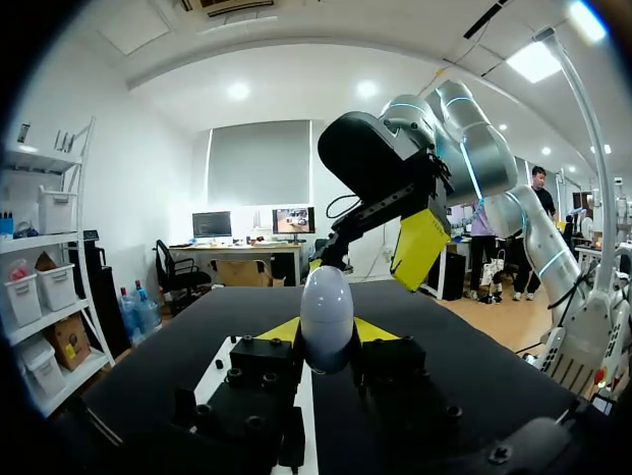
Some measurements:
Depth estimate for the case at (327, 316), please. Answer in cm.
9.1 centimeters
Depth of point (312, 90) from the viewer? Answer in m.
2.086 meters
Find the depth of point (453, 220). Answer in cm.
246.4 centimeters
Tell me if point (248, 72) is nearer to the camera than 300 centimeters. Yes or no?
yes
